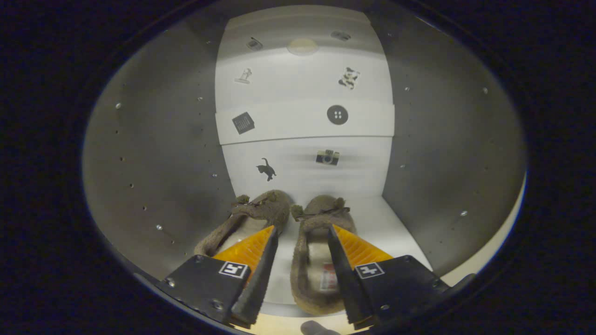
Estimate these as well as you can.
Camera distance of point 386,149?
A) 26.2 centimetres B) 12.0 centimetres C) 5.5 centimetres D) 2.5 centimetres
A
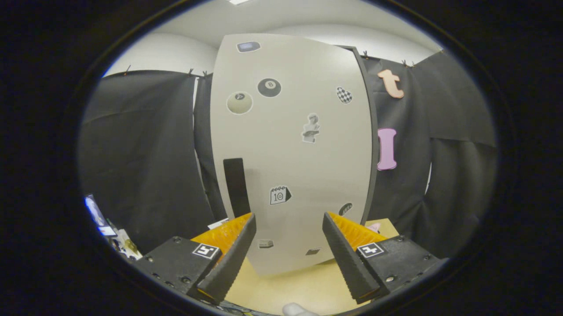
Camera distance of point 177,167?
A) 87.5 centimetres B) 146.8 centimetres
A
